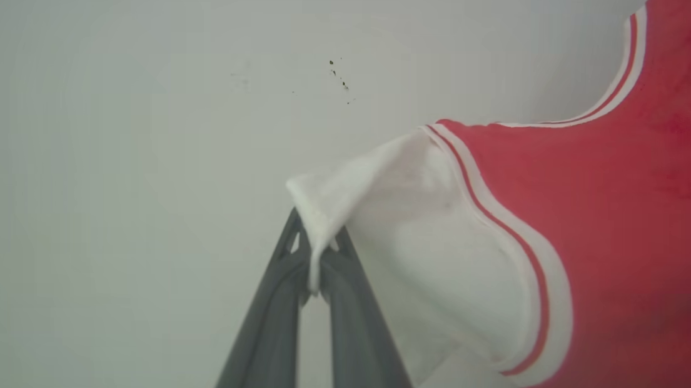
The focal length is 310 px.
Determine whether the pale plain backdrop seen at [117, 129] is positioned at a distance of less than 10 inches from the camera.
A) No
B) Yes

A) No

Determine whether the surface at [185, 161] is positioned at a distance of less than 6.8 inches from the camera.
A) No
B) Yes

A) No

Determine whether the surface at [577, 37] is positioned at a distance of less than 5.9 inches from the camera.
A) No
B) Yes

A) No

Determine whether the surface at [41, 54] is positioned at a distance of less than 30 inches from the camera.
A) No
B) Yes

B) Yes

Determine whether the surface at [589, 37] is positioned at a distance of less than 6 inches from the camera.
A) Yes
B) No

B) No

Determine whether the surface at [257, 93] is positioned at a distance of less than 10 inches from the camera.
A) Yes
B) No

B) No

